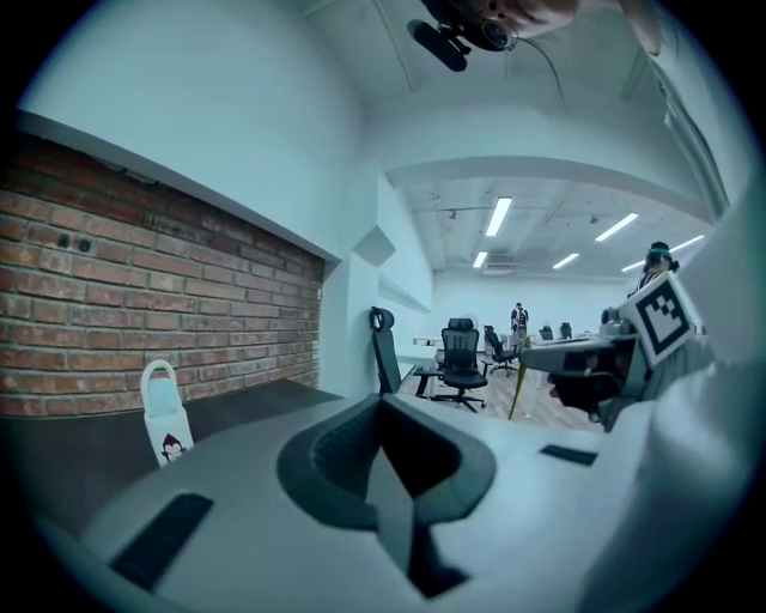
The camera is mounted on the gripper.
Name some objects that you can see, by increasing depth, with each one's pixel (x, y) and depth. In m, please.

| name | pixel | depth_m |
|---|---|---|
| black office chair | [382, 321] | 1.072 |
| black office chair | [460, 370] | 2.003 |
| black office chair | [502, 357] | 3.160 |

